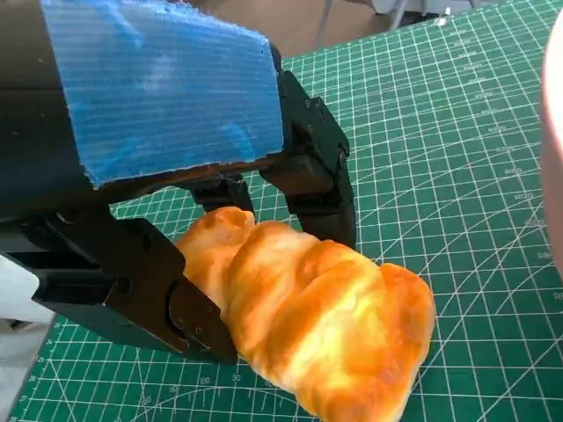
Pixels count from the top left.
Input: In this picture, how far from the camera is the spot at pixel [469, 88], in cm?
Output: About 21.3 centimeters.
Input: Work out how much farther the spot at pixel [447, 23] lies from the camera than the spot at pixel [36, 397] does. (Unit: cm)
Output: About 8.0 centimeters.
Input: Guess how far the spot at pixel [252, 382] is from the lens. (Unit: cm)
Output: About 15.0 centimeters.
Input: For the spot at pixel [414, 126] and the spot at pixel [143, 350], which is farther from the camera?
Output: The spot at pixel [414, 126].
Input: What's the range from the camera to the spot at pixel [457, 164], in cm?
Output: About 18.3 centimeters.
Input: How far is the spot at pixel [36, 397] located from the spot at pixel [143, 350], in cm?
Output: About 6.4 centimeters.
Input: Judging from the image, how far is the spot at pixel [414, 126] from the spot at pixel [252, 382], in cm?
Output: About 16.9 centimeters.
Input: Give an estimate of the distance between the spot at pixel [447, 23] and the spot at pixel [469, 88]. (Unit: cm)
Output: About 8.2 centimeters.
